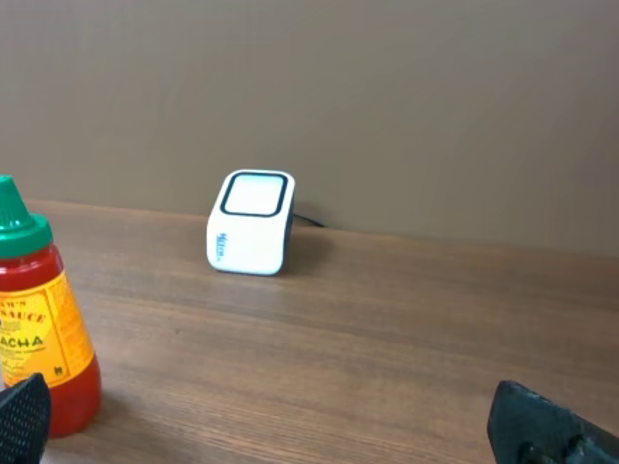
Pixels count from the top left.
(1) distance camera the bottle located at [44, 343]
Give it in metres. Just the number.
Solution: 0.284
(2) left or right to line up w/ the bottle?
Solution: left
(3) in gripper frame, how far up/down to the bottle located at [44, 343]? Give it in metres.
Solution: 0.109 down
